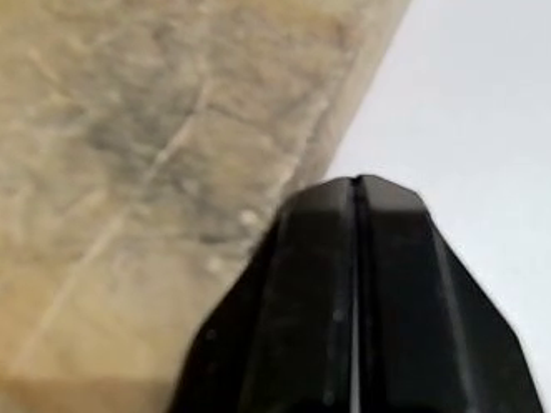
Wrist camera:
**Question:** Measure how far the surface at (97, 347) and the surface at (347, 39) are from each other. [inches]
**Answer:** 2.8

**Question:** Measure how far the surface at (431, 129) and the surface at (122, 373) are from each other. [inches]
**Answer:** 2.9

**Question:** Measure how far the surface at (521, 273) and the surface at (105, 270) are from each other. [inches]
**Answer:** 2.9

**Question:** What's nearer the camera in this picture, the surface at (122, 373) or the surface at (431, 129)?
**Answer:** surface at (122, 373)

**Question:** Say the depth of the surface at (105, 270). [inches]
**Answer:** 3.2

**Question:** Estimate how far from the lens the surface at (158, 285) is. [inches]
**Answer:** 3.2

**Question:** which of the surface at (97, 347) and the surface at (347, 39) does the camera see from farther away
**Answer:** surface at (347, 39)

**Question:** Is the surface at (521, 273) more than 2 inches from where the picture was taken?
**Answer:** yep

